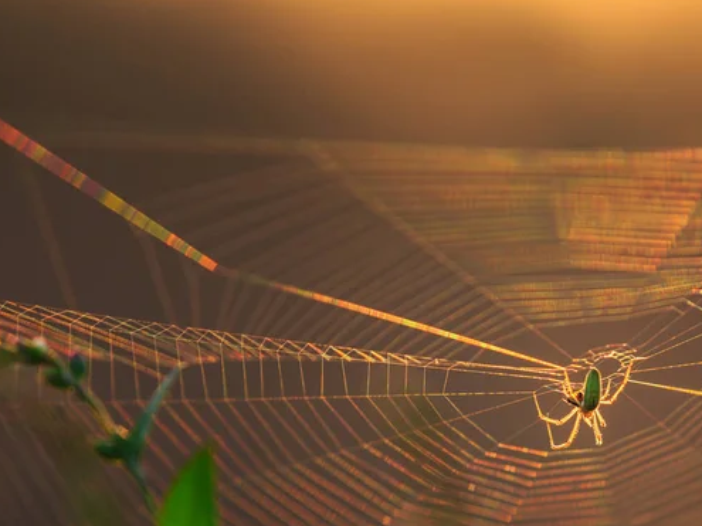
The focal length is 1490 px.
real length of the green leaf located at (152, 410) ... 1.5 cm
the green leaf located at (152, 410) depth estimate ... 24.0 cm
